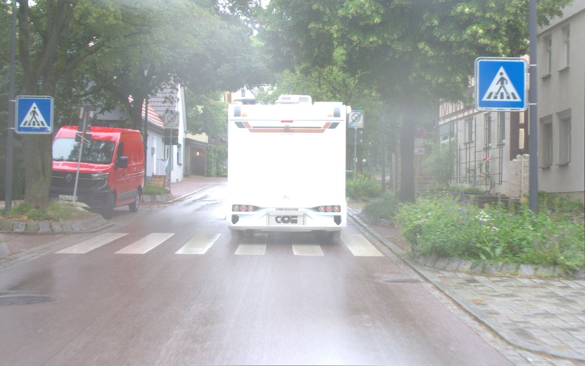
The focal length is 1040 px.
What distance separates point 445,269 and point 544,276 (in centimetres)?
171

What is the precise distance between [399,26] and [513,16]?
2.81m

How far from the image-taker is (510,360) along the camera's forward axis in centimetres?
860

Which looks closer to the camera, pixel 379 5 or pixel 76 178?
pixel 379 5

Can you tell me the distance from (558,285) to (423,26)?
42.2ft

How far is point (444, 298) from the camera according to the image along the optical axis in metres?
12.3

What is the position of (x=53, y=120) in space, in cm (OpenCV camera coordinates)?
(-518, -127, 2280)

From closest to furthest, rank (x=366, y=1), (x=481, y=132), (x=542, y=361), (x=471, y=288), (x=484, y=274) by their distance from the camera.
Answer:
(x=542, y=361)
(x=471, y=288)
(x=484, y=274)
(x=366, y=1)
(x=481, y=132)

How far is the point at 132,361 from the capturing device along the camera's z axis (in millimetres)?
8195

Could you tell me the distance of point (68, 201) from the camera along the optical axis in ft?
81.0

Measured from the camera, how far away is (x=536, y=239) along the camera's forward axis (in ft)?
48.5

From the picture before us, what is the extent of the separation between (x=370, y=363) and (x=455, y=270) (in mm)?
6993

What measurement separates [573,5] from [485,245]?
41.3 ft

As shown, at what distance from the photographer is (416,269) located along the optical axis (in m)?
15.6

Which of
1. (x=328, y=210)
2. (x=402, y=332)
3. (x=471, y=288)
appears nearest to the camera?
(x=402, y=332)

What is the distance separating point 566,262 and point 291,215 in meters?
6.20

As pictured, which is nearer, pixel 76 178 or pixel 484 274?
pixel 484 274

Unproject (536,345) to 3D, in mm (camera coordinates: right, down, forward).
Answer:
(2200, 1472, 9338)

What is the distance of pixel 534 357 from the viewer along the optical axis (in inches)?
339

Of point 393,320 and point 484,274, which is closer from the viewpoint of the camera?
point 393,320

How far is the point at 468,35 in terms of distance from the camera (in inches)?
954

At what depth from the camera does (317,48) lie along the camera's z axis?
91.4 ft

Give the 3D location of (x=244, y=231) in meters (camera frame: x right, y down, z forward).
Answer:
(-0.84, 0.94, 19.00)
